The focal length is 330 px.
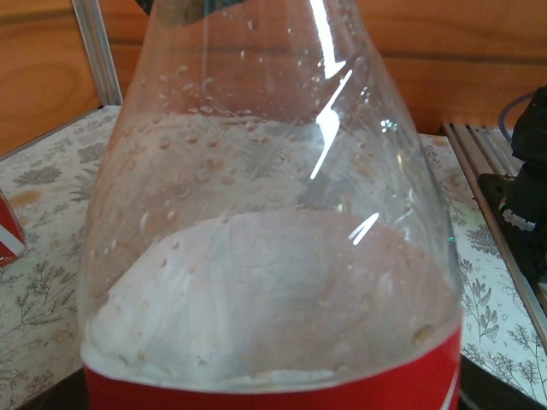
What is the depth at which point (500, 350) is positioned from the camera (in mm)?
264

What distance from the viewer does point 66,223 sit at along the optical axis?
0.393 metres

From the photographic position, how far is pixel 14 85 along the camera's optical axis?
1.894 feet

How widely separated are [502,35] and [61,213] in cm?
72.4

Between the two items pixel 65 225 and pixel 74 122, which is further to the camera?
pixel 74 122

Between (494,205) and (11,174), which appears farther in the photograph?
(11,174)

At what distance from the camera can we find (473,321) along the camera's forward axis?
287 millimetres

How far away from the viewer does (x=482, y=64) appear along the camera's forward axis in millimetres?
582

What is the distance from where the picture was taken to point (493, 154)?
1.789ft

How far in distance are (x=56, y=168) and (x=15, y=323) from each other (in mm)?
290

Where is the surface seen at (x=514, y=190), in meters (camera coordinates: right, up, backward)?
(0.273, 0.015, -0.375)

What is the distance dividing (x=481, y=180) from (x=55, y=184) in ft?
1.959

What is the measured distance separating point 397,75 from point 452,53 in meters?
0.095

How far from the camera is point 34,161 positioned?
0.521 metres

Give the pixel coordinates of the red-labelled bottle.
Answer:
(273, 256)

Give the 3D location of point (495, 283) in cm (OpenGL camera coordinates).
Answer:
(21.6, -7.7, -32.2)

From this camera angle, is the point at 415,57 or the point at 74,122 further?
the point at 74,122

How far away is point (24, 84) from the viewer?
0.594 m
